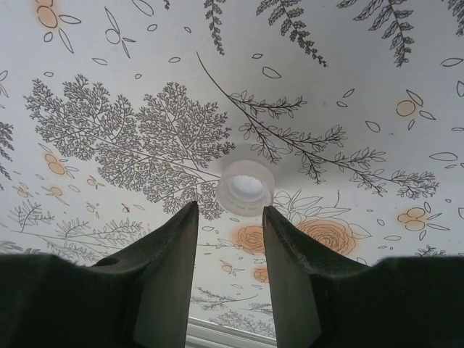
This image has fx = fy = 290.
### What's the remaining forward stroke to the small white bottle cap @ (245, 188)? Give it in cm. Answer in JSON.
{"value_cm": 1.6}

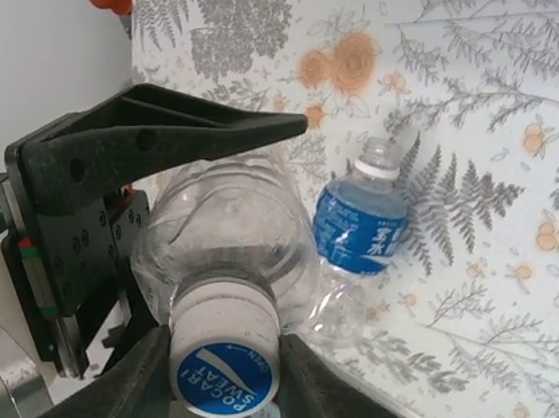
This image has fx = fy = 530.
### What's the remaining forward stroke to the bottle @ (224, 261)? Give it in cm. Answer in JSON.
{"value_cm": 2.6}

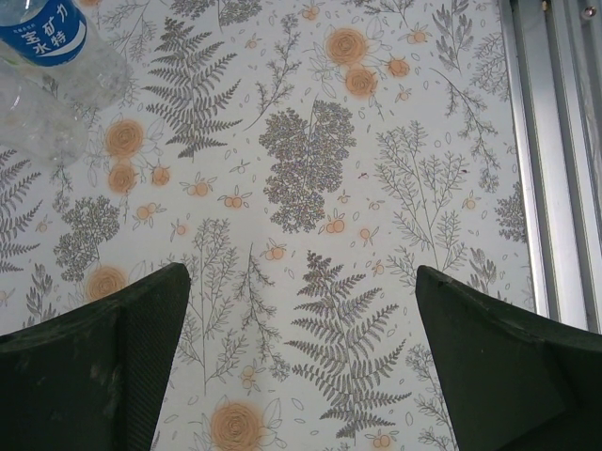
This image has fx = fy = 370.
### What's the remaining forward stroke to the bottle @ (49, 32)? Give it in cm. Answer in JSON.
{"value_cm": 20.3}

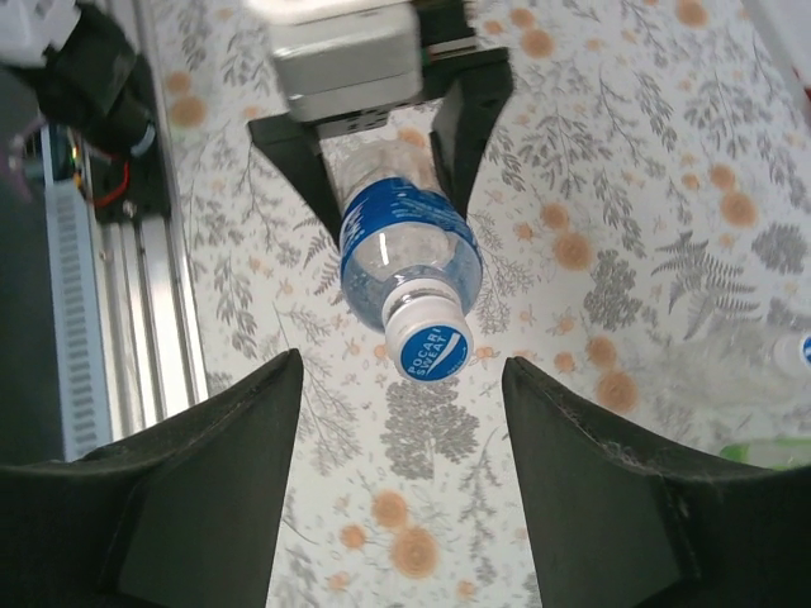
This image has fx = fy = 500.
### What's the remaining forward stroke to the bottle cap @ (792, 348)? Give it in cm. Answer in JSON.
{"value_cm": 11.2}

